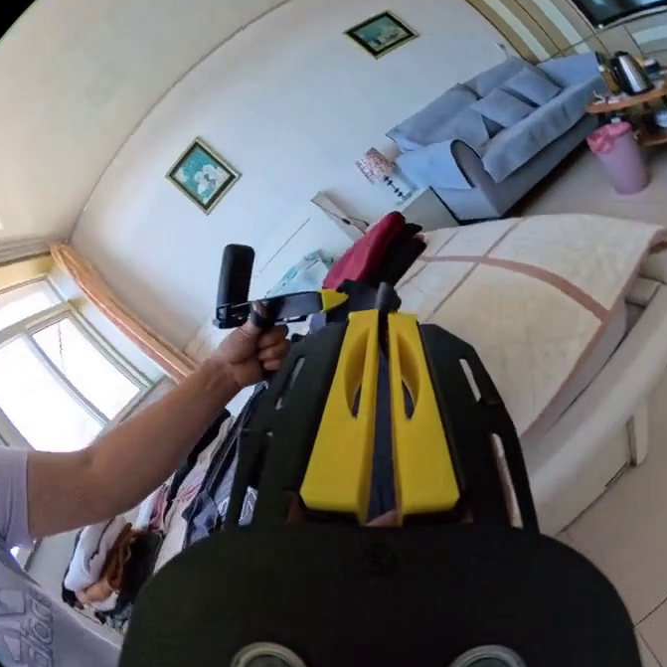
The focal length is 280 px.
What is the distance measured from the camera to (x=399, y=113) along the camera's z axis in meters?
2.03

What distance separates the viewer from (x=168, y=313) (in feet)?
8.52

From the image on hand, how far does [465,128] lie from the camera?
1.78 meters

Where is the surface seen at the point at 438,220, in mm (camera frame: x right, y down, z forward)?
(804, -911, 2000)

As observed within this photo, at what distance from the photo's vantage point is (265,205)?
91.51 inches

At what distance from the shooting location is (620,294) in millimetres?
161

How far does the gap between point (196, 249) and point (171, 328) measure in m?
0.83

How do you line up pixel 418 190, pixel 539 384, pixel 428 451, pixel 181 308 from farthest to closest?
pixel 181 308
pixel 418 190
pixel 539 384
pixel 428 451

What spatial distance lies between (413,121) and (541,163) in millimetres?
1124

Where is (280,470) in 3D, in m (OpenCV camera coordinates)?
(-0.014, 0.034, 0.065)

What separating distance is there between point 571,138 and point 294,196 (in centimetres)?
229.3

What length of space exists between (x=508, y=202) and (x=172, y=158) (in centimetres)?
286.4

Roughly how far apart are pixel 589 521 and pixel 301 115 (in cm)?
304.1

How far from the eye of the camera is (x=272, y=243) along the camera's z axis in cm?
242.6

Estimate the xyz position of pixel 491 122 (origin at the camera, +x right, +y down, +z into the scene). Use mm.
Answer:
(1222, -1809, 1699)

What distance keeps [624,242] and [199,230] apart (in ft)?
9.29

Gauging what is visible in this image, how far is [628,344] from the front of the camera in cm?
19.7

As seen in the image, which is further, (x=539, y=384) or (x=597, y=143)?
(x=597, y=143)

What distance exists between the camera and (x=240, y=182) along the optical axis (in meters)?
2.26

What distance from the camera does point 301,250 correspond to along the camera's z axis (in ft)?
7.86

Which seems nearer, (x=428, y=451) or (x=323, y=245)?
(x=428, y=451)

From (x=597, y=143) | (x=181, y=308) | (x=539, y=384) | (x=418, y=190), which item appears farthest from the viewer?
(x=181, y=308)
